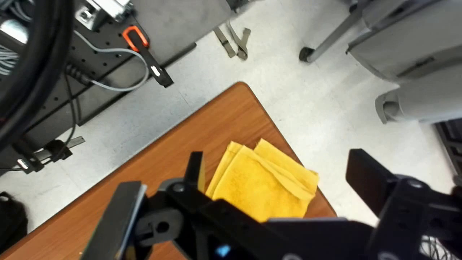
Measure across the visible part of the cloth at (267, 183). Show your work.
Physical size ≈ 17.5 cm
Opposite edges: (220, 161), (308, 203)
Apparent size = √((308 − 220)² + (203 − 161)²) = 98 px
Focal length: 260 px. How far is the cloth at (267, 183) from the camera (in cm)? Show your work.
Depth = focal length × physical size / apparent size = 260 × 17.5 / 98 = 46.4 cm
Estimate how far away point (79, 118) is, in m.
0.49
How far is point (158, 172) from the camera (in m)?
0.46
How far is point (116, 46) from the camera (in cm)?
47.8
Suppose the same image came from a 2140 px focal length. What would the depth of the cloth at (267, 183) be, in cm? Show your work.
Depth = focal length × physical size / apparent size = 2140 × 17.5 / 98 = 382.1 cm
